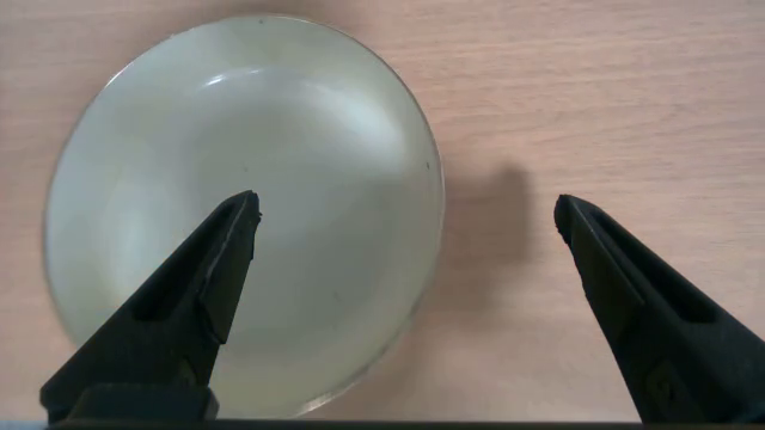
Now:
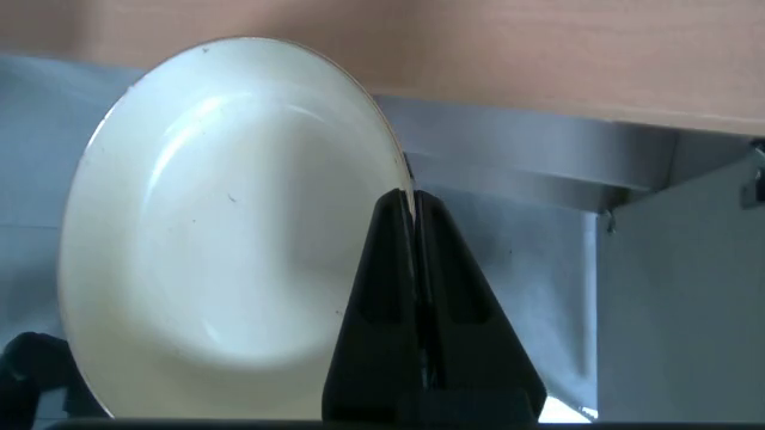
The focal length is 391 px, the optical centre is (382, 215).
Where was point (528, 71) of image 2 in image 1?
[567, 377]
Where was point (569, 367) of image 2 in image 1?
out of view
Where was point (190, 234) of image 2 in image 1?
out of view
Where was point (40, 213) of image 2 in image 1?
out of view
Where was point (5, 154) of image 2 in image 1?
out of view
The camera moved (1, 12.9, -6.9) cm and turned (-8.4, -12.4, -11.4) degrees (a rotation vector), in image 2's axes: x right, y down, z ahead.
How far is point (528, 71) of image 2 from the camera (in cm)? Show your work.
In image 1: (567, 377)
Lens distortion: small
Without the rotation = (567, 377) rotated by (8.4, 12.4, 11.4) degrees = (634, 373)
Parallax in y = 373 − 71 = 302 px
Pixels from centre = 373 − 215 = 158 px
Depth = (focal length × move down − pixels from centre × move ahead) ÷ parallax = (391 × 12.9 − 158 × (-6.9)) ÷ 302 = (5043.9 − (-1090.2)) ÷ 302 = 6134.1 ÷ 302 = 20.3 cm
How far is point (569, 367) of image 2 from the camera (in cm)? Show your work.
In image 1: out of view, so can't triangulate
Estimated depth ≈ 86.0 cm
